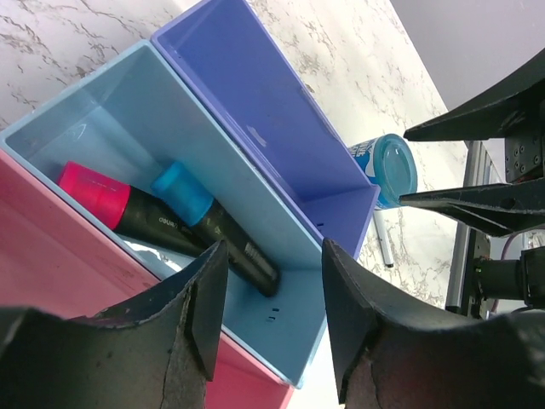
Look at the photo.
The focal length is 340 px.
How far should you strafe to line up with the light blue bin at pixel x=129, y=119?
8 centimeters to the left
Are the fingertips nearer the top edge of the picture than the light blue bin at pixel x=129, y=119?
no
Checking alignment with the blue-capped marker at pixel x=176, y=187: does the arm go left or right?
left
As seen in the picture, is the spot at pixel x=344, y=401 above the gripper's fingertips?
no
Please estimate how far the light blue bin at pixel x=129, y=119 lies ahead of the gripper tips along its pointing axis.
8 centimeters
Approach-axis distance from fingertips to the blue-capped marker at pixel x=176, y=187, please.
5 centimeters
